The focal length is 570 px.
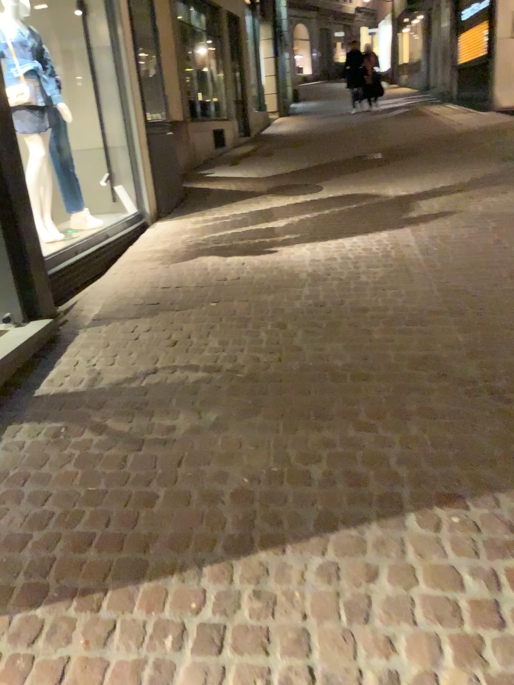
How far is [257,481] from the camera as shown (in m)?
2.05

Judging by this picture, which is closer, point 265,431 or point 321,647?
point 321,647

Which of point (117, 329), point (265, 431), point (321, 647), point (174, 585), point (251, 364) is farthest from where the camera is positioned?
point (117, 329)

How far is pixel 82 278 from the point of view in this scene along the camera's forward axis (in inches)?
174

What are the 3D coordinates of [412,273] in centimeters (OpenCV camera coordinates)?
(109, -43, 397)

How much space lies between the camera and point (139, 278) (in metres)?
4.36

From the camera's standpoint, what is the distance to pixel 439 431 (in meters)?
2.24

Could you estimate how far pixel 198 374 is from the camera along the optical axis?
2852mm

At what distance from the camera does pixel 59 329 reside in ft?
11.7

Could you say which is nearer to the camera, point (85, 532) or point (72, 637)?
point (72, 637)

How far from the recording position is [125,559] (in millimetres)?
1767

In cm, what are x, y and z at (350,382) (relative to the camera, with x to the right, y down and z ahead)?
(44, 22, 265)

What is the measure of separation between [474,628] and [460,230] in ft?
12.6

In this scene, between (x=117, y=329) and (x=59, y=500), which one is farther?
(x=117, y=329)

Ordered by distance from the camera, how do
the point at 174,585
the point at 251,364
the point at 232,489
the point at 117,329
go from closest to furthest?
the point at 174,585 → the point at 232,489 → the point at 251,364 → the point at 117,329

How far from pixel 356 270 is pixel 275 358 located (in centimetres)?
149

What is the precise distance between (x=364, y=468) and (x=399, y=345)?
1055mm

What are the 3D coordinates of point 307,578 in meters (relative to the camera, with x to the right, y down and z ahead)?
(0.15, 0.70, 1.64)

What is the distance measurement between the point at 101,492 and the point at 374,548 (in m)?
0.99

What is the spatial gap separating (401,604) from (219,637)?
49 centimetres

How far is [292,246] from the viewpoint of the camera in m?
4.88

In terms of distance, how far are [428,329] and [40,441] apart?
204cm

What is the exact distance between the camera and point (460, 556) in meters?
1.66
